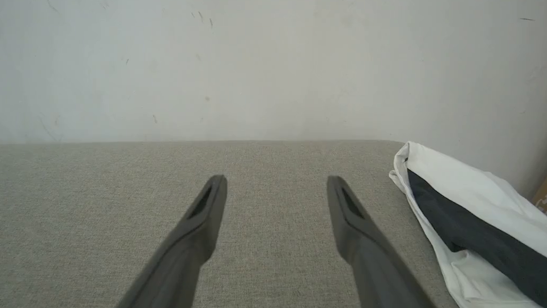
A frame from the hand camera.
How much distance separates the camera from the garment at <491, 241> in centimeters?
Around 24.0 cm.

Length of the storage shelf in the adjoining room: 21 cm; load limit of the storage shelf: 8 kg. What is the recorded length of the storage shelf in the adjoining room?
The recorded length of the storage shelf is 21 cm.

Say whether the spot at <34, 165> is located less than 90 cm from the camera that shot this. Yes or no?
Yes.

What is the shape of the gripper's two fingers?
Long and tapered

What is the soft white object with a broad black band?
It is a piece of fabric, possibly a garment or a cloth.

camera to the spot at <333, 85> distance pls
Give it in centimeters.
Around 57.4 cm.

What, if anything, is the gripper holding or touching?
The gripper is not holding anything between its fingers.

